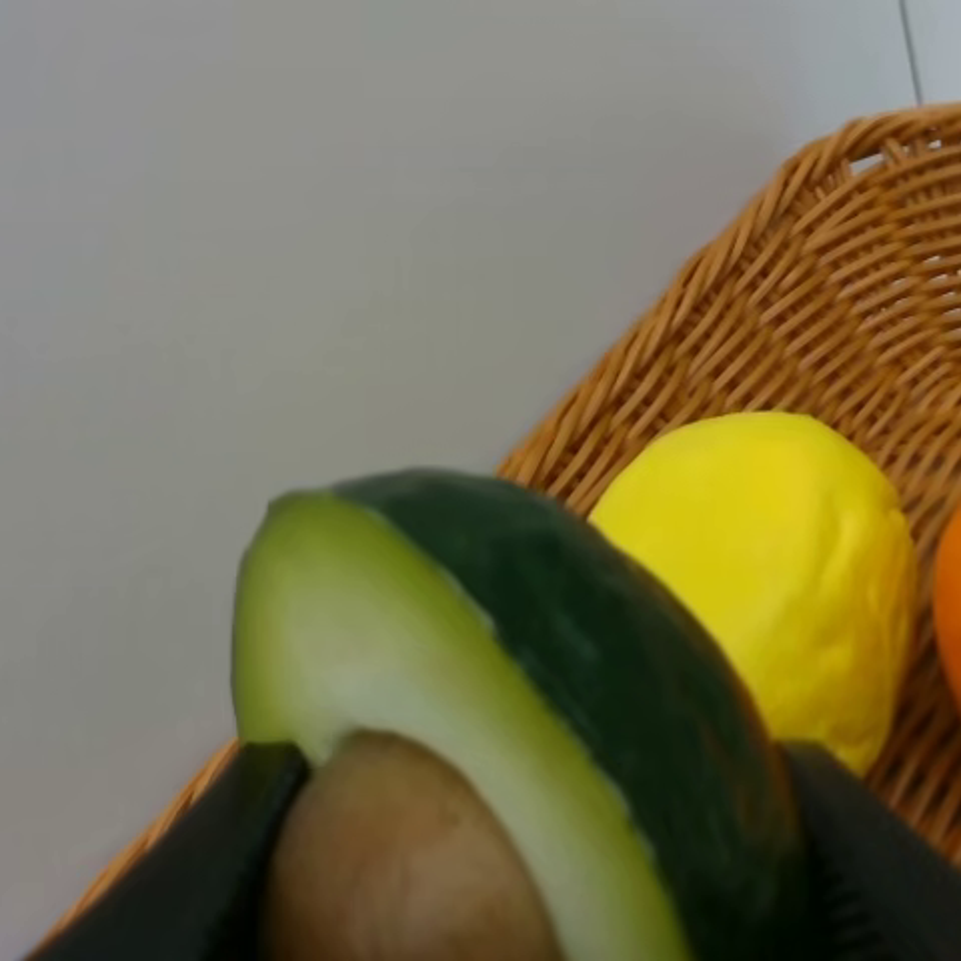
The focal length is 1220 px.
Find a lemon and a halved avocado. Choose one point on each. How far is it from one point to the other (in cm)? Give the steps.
Lemon: pixel (763, 571), depth ~ 19.6 cm
Halved avocado: pixel (513, 683), depth ~ 8.0 cm
Gap in the image plane ~ 4.2 cm
Depth gap = 19.6 - 8.0 = 11.6 cm
Straight-line distance = sqrt(gap in the image plane**2 + depth gap**2) = sqrt(4.2**2 + 11.6**2) = 12.3 cm
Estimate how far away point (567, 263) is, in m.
0.259
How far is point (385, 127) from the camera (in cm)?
22.3
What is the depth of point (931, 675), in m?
0.229
